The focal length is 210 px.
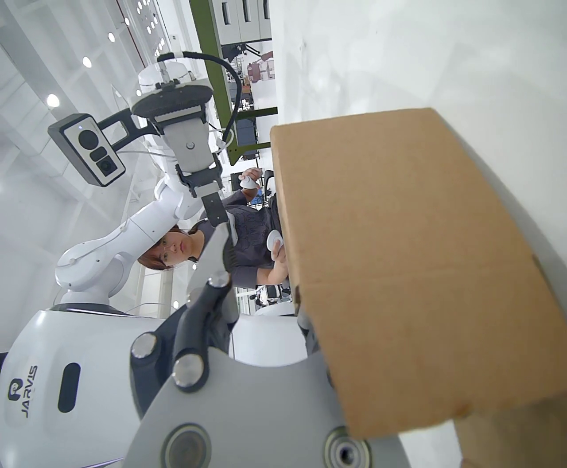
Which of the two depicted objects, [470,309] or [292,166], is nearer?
[470,309]

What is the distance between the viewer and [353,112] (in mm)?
172

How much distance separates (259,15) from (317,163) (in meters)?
1.62

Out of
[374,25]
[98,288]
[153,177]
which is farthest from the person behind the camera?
[153,177]

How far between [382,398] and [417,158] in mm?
84

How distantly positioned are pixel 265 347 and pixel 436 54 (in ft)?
1.50

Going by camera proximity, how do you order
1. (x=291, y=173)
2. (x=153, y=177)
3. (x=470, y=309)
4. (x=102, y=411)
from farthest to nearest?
(x=153, y=177) → (x=102, y=411) → (x=291, y=173) → (x=470, y=309)

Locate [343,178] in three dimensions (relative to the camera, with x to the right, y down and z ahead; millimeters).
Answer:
(25, -17, 80)

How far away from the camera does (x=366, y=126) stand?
0.09 meters

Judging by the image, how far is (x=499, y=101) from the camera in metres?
0.07

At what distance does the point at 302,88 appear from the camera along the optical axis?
0.935 feet

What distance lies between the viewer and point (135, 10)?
479.0cm

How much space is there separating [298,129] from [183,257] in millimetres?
916

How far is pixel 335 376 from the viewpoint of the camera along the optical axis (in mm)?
51

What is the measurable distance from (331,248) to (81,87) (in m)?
6.30

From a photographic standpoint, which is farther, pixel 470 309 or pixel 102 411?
pixel 102 411

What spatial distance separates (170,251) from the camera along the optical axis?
850 mm

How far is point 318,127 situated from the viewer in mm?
94

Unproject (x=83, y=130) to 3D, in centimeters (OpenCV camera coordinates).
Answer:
(-17.9, -8.4, 18.0)

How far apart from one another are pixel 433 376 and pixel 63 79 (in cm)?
612.8

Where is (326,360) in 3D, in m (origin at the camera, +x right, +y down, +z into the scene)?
(0.012, 0.036, 0.053)

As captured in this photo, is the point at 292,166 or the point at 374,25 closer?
the point at 292,166

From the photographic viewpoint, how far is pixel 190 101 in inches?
6.13
